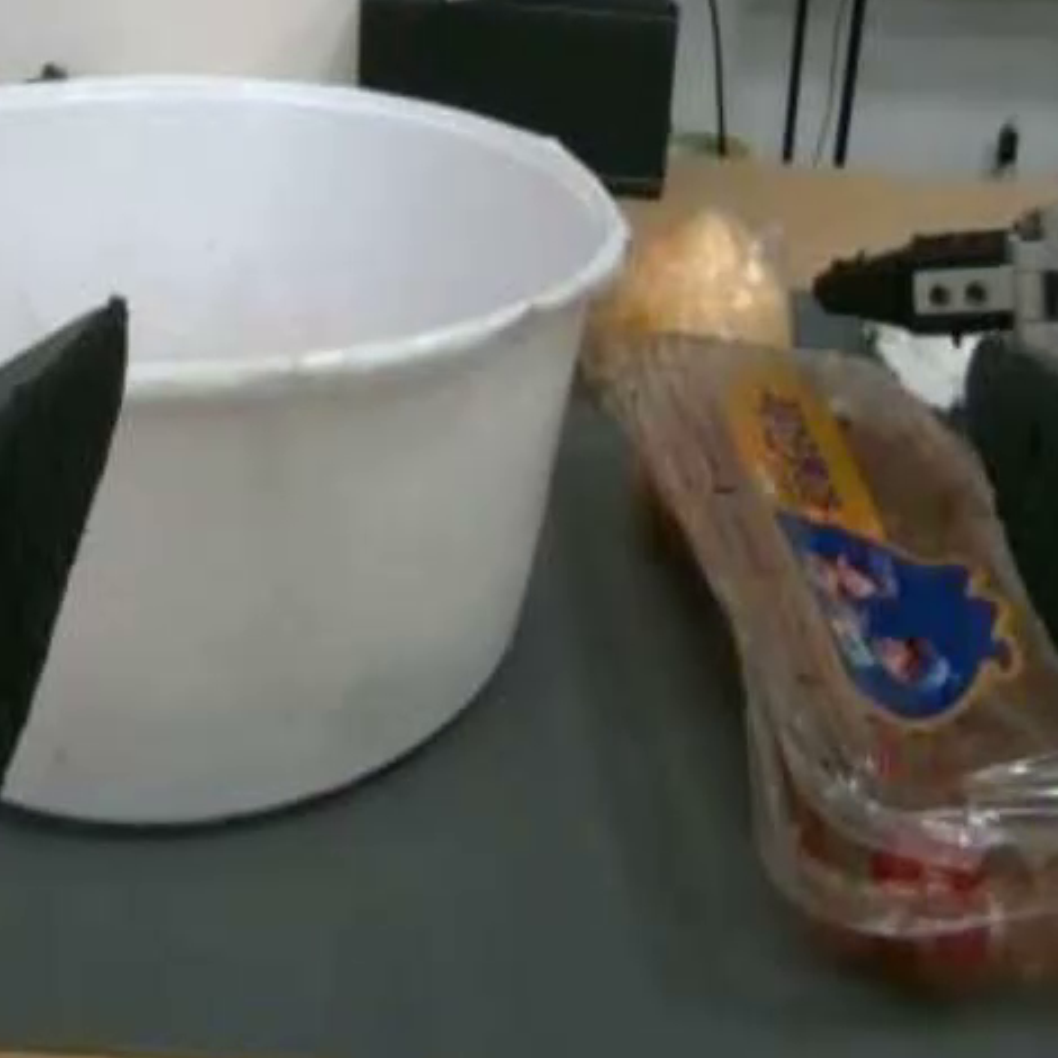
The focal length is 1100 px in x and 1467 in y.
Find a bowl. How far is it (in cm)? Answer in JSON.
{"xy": [282, 458], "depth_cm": 21.7}
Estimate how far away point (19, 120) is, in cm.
37.1
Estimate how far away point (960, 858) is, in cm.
20.9
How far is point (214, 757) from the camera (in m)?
0.25
